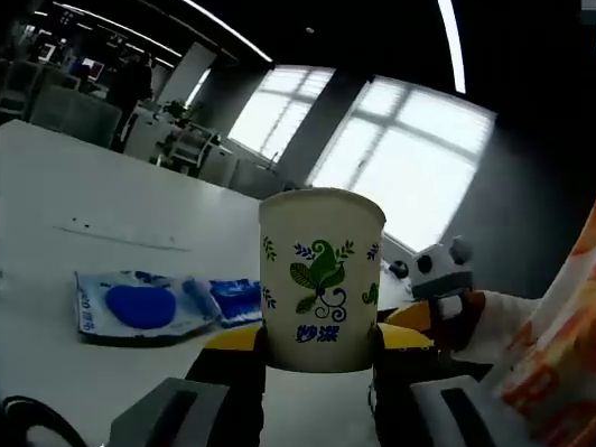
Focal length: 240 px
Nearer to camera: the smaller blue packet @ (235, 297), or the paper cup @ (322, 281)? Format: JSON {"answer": "paper cup"}
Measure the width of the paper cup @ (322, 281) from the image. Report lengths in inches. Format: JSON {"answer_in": 2.1}
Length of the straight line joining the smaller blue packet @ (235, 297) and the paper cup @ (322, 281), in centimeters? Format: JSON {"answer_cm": 33.4}
